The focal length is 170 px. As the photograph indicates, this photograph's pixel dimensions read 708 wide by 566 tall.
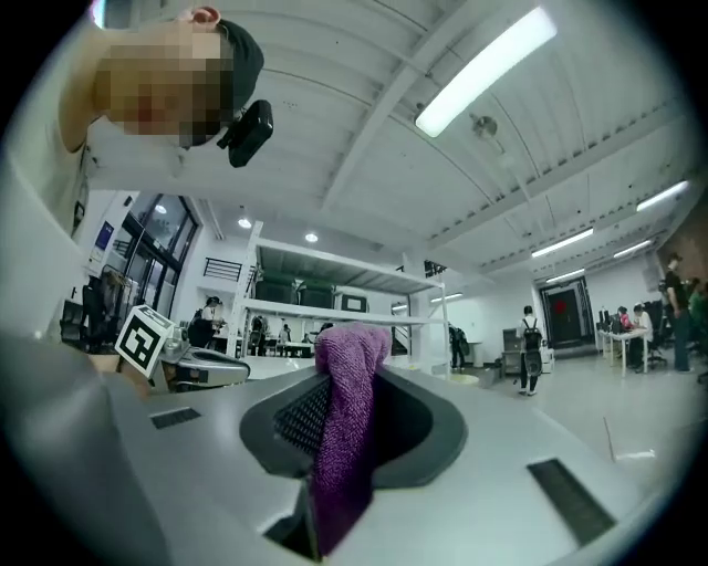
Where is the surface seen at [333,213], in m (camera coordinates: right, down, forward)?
(-0.271, -0.904, 2.074)

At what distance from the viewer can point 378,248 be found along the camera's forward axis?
5955 mm

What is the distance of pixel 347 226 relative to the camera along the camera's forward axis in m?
2.193

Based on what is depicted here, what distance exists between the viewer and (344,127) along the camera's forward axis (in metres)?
1.157

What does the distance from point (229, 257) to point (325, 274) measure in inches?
278.84

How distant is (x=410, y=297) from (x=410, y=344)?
2.139 feet

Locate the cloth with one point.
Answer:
[346, 420]

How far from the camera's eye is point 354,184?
1.800m

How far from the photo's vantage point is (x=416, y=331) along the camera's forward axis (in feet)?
7.008

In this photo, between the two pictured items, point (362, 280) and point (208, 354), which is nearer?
point (208, 354)

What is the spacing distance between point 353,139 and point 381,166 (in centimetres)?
46.0

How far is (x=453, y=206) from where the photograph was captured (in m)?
1.987

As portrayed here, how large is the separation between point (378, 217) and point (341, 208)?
58.1 cm

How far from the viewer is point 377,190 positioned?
188.4 cm

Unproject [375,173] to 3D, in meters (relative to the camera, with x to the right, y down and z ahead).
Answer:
(0.232, -1.212, 1.635)

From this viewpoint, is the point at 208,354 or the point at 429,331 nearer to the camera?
the point at 208,354

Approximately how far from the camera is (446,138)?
1.145 meters

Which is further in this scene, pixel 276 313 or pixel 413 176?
pixel 413 176
